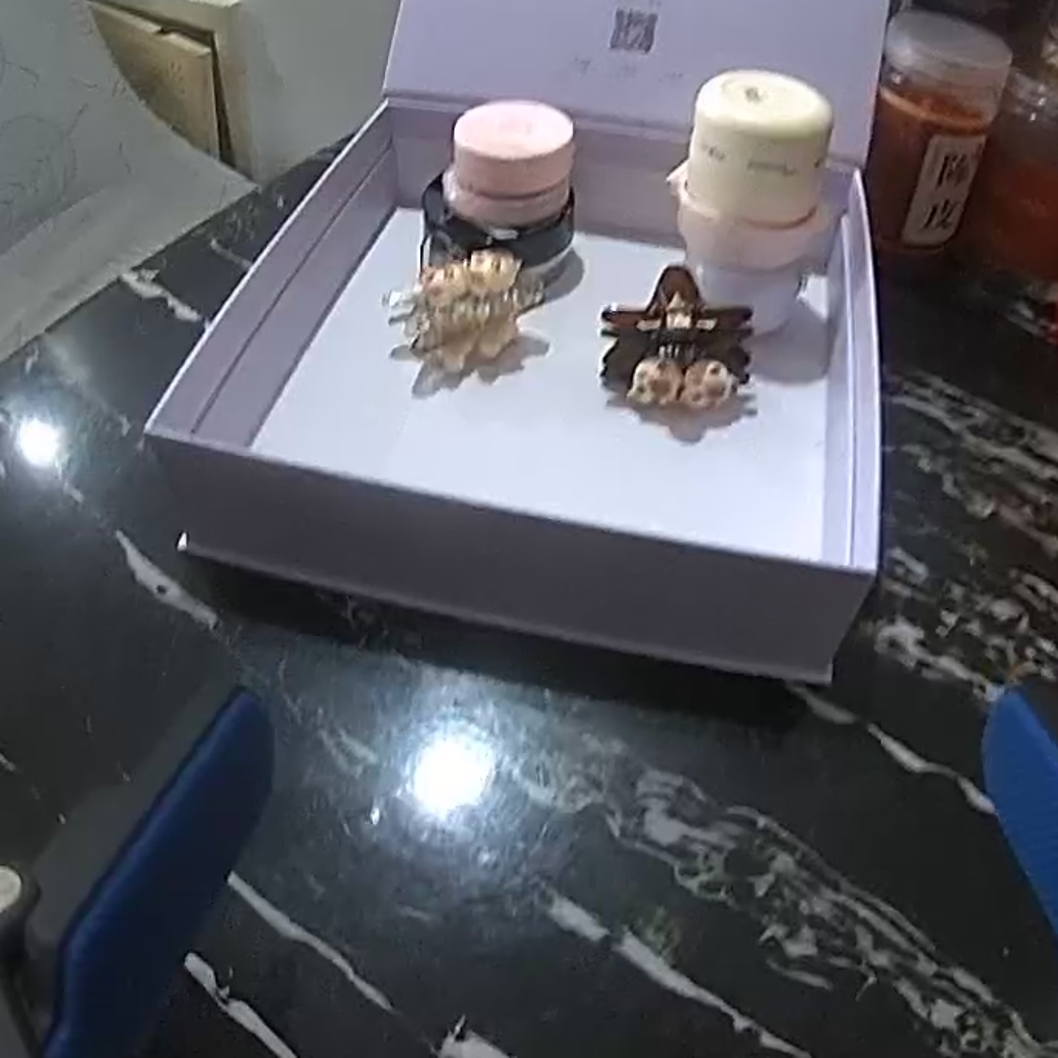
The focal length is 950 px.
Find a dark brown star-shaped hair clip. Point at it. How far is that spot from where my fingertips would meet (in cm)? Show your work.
Where the fingertips would meet: pixel (635, 684), depth ≈ 12.9 cm
Dark brown star-shaped hair clip: pixel (673, 348), depth ≈ 35.4 cm
Forward = object depth - fingertip depth = 35.4 - 12.9 = 22.5 cm
Right of the fingertips ≈ 1.6 cm
Down from the fingertips ≈ -6.5 cm
Straight-line distance = sqrt(forward^2 + right^2 + down^2) = sqrt(22.5^2 + 1.6^2 + (-6.5)^2) = 23.5 cm
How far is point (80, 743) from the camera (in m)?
0.246
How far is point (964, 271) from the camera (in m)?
0.448
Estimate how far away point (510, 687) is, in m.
0.280
